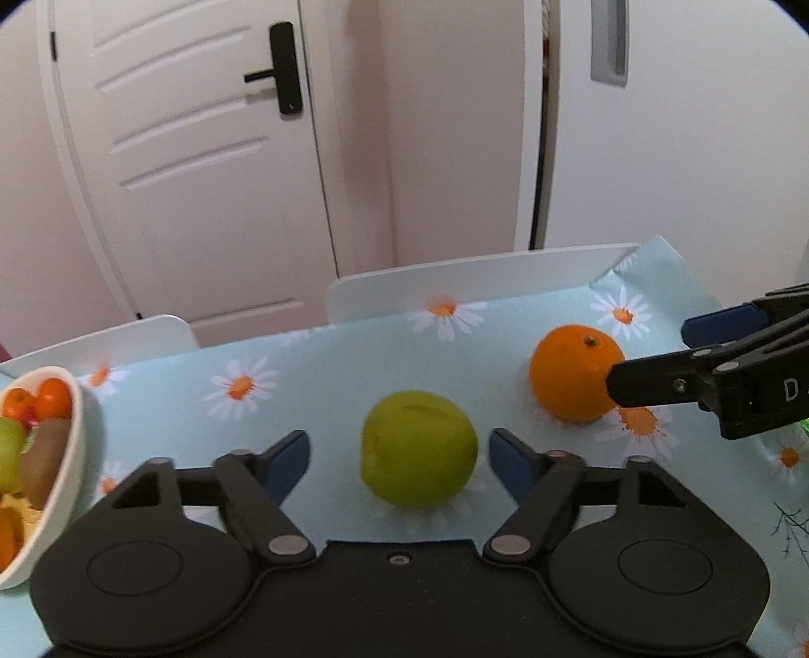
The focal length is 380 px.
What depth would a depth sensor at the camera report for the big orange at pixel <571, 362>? The camera is separated from the big orange at pixel <571, 362> by 182 mm.
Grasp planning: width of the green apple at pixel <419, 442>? The width across the green apple at pixel <419, 442> works out to 49 mm.
